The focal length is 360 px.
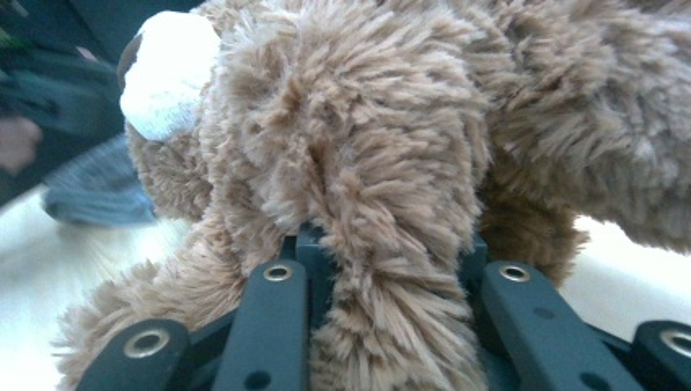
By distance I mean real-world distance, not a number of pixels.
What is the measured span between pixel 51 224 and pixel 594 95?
452 millimetres

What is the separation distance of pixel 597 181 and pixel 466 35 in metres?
0.046

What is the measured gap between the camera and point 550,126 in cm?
8.2

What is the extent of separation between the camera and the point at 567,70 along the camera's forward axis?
0.079 metres

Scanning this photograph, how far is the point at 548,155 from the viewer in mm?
84

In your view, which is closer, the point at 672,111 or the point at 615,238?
the point at 672,111

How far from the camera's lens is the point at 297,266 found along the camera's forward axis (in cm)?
7.4

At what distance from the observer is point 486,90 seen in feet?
0.273

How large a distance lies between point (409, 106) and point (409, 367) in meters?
0.054

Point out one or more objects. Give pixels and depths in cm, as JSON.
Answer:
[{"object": "bear", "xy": [367, 163], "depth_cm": 7.7}]

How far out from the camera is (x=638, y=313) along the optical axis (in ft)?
0.488

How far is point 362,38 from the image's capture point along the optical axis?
82mm

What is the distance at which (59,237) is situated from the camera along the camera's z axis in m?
0.331

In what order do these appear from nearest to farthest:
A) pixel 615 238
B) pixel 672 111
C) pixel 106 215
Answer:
pixel 672 111
pixel 615 238
pixel 106 215

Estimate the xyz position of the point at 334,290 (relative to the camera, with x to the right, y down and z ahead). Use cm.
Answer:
(-0.2, 2.1, 7.8)

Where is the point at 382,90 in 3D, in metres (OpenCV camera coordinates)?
(0.008, -0.023, 0.079)

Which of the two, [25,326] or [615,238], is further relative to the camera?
[25,326]

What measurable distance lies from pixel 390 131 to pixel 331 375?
53mm
